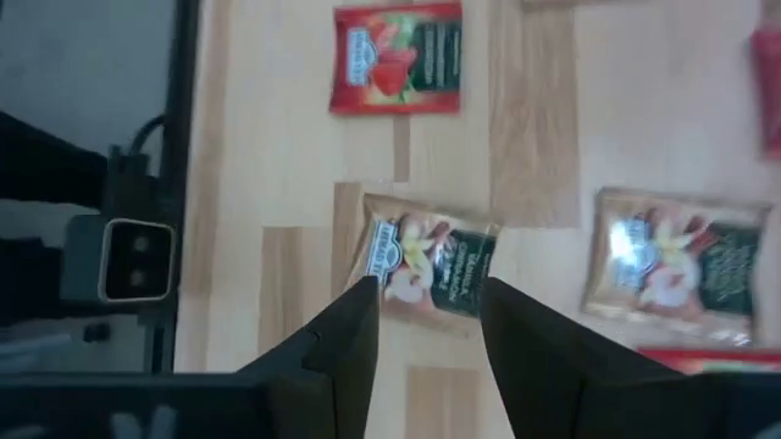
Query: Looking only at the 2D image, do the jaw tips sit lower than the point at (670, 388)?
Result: No.
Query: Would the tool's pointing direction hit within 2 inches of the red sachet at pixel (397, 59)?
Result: No.
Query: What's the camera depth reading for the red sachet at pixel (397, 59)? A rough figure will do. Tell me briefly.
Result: Roughly 9 inches from the viewpoint.
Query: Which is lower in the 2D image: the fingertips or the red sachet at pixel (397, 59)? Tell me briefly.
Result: In the 2D image, the fingertips appear lower than the red sachet at pixel (397, 59).
